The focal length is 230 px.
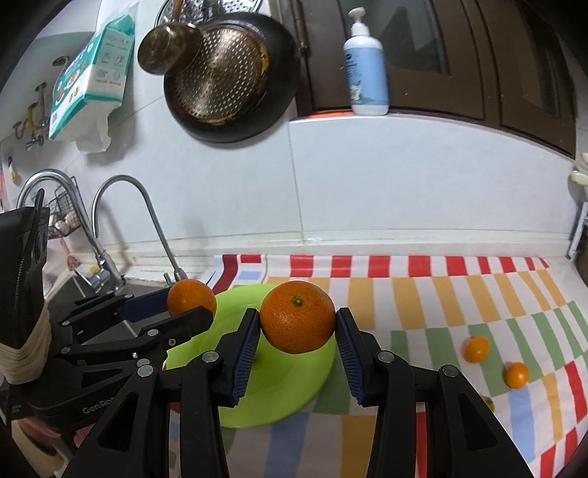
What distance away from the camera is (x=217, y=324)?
30.3cm

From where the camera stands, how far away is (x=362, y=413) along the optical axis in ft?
0.59

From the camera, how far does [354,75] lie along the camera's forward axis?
0.807 feet

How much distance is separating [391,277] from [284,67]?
357mm

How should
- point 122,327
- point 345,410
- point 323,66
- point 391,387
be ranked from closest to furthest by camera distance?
1. point 391,387
2. point 345,410
3. point 323,66
4. point 122,327

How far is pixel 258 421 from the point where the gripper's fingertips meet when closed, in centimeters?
13.9

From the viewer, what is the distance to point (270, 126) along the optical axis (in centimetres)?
29.5

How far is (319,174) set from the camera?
13.06 inches

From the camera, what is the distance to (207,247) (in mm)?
435

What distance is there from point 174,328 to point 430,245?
1.265ft

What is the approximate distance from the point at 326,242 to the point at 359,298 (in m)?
0.11

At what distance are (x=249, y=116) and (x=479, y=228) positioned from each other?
43.2 centimetres

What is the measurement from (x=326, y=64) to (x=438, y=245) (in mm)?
366

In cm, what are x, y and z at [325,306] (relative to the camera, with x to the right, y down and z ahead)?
(1.4, 2.7, 11.3)

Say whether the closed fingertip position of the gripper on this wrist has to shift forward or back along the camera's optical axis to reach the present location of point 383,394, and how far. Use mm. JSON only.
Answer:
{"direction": "back", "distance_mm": 70}

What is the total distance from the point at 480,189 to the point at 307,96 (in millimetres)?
339

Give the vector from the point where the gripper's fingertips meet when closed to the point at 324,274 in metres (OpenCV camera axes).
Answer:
(0.044, -0.001, 0.254)

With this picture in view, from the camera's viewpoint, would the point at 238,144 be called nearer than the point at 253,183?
Yes

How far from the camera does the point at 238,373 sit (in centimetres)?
7.3

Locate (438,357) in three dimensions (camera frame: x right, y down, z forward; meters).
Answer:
(0.170, 0.126, 0.214)

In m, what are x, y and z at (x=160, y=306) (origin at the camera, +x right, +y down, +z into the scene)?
(-0.114, 0.044, 0.160)

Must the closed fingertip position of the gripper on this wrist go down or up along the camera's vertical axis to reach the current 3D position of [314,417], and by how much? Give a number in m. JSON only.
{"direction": "down", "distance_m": 0.131}

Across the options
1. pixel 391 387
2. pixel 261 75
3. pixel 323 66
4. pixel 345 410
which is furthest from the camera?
pixel 323 66

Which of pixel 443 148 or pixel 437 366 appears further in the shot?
pixel 443 148

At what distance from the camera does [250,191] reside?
36.7cm

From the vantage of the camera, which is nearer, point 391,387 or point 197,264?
point 391,387

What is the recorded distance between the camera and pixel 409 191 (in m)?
0.32
